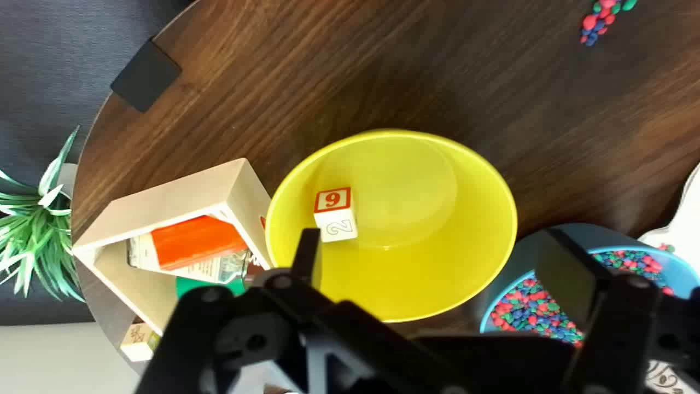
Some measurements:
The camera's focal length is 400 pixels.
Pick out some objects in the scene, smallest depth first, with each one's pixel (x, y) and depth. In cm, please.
colorful pebble: [589, 21], 25.7 cm
black plastic part: [150, 71], 28.1 cm
wooden box: [232, 192], 28.4 cm
wooden number block: [334, 214], 30.7 cm
blue bowl: [678, 274], 32.0 cm
yellow bowl: [436, 223], 35.2 cm
colorful pebble: [527, 307], 37.0 cm
wooden number block: [140, 342], 42.5 cm
green potted plant: [35, 230], 91.0 cm

